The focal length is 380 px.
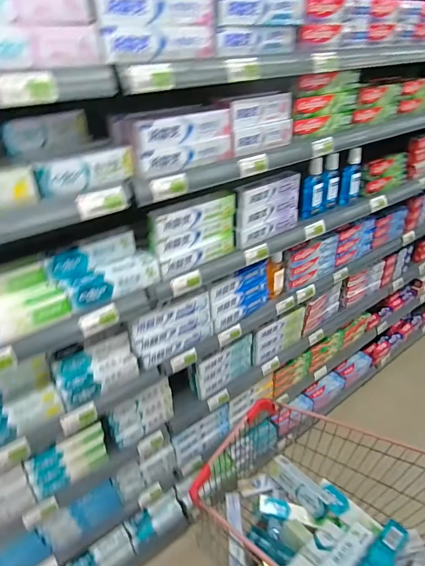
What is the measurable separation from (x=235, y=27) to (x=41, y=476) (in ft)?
3.56

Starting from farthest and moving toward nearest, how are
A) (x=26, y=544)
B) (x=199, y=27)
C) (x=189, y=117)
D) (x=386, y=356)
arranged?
(x=386, y=356), (x=26, y=544), (x=189, y=117), (x=199, y=27)

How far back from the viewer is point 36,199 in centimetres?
65.1

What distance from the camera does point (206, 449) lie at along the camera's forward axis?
1.29 metres

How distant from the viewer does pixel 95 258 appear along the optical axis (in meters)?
0.84

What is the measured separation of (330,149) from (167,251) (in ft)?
1.79

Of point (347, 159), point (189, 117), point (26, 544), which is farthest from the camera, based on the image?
point (347, 159)

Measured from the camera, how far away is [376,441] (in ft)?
3.04

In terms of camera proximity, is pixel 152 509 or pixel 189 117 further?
pixel 152 509

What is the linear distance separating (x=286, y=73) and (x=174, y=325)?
65.1 cm

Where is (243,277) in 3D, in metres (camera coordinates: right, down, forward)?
(0.087, -0.015, 1.070)

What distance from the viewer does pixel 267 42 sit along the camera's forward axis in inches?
31.00

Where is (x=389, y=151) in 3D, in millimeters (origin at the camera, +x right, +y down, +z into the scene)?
(588, -438, 1258)

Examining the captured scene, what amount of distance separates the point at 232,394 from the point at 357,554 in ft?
1.87

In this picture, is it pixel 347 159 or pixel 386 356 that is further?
pixel 386 356

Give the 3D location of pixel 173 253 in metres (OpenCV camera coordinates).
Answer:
(-0.091, -0.070, 0.885)

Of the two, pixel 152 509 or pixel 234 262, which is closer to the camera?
pixel 234 262

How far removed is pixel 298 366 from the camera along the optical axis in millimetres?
1470

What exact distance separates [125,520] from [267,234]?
0.98 meters

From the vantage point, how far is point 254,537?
979mm

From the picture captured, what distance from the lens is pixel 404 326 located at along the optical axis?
1930mm

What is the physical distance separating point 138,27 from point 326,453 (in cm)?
106.3

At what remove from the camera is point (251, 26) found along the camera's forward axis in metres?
0.76
